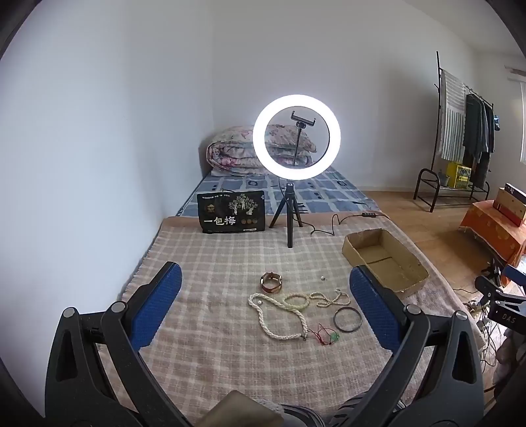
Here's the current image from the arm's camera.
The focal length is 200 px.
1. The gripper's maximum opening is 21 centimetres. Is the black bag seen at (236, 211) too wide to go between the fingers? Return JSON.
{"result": false}
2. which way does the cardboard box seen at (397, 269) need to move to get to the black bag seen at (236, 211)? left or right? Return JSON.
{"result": "left"}
